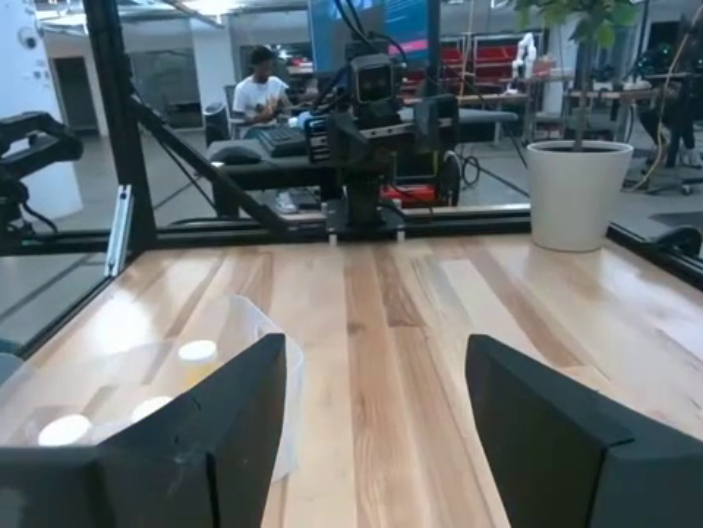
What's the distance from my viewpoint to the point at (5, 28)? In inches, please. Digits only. 93.6
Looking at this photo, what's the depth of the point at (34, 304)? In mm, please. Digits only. 511
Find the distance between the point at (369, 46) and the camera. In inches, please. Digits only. 22.2
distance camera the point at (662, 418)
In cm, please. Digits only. 35.6
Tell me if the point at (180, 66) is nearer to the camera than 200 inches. Yes.
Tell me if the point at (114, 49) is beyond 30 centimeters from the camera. Yes.
